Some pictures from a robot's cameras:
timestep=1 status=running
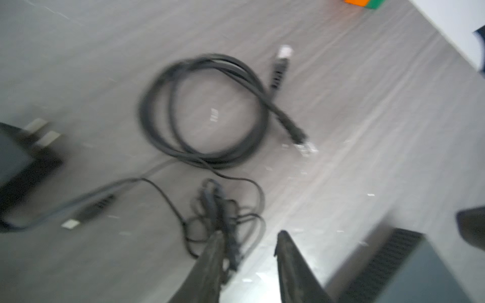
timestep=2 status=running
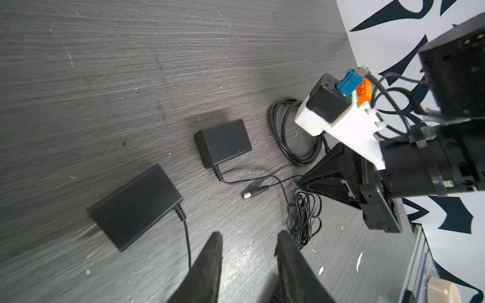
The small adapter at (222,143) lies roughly 9.3 centimeters from the fingertips.
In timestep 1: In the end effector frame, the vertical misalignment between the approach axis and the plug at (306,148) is 1.4 centimeters up.
